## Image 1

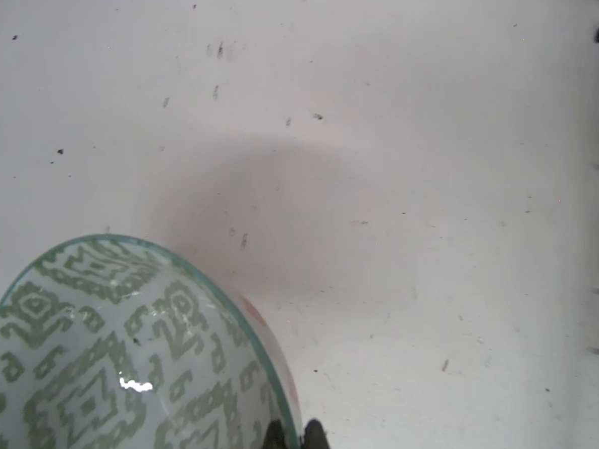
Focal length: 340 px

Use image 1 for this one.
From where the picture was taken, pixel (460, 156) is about 26.7 cm away.
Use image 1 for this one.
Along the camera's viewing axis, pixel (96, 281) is 12.1 cm out.
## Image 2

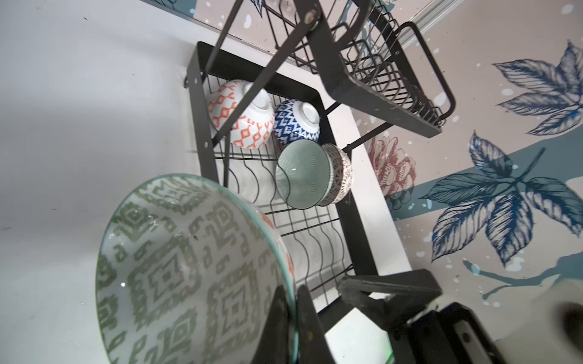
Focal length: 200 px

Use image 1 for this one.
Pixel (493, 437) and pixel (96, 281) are 24.3 cm apart.
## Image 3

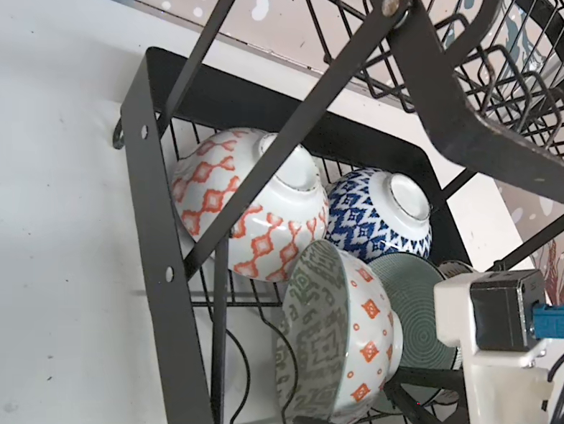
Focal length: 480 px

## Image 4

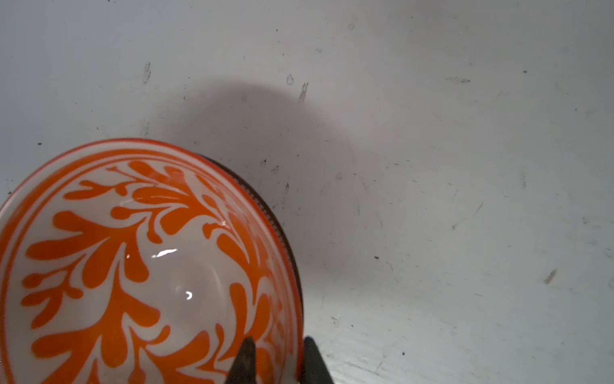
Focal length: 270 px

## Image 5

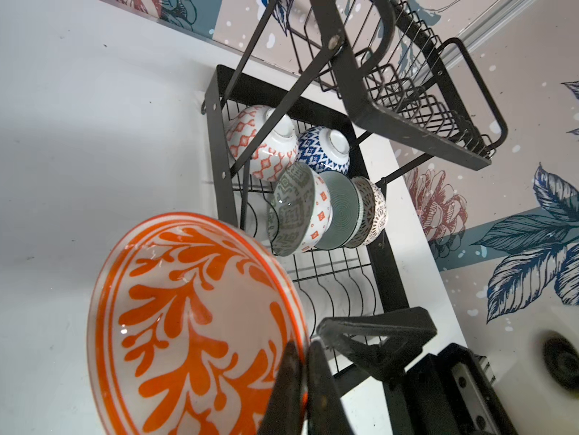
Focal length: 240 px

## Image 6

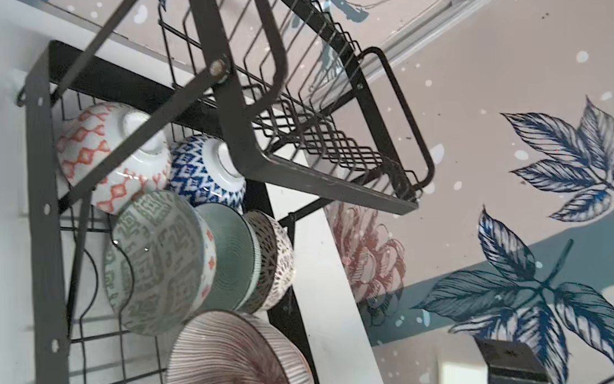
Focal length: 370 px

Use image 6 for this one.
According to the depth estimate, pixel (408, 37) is 78.7 cm from the camera.
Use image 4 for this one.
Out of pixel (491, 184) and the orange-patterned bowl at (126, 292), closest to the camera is the orange-patterned bowl at (126, 292).
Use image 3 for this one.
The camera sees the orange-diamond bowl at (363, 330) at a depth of 27.7 cm.
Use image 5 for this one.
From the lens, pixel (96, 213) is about 26.5 cm away.
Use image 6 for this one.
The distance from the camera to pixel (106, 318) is 32.7 cm.
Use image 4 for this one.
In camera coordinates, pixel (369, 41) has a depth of 16.2 cm.
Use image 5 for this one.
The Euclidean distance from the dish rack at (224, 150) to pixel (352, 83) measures 18.7 cm.
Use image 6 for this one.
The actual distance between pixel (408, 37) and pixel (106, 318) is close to 72.0 cm.
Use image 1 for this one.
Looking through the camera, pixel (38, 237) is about 24.0 cm away.
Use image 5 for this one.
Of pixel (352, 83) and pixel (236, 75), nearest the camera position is pixel (352, 83).
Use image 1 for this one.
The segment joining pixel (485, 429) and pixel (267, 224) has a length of 19.2 cm.
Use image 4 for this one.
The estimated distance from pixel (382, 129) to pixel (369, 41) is 4.9 cm.
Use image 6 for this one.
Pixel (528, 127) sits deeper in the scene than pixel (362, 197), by 39.3 cm.
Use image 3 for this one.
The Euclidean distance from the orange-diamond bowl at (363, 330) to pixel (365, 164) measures 25.8 cm.
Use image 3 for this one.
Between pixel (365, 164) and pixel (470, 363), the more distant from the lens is pixel (365, 164).
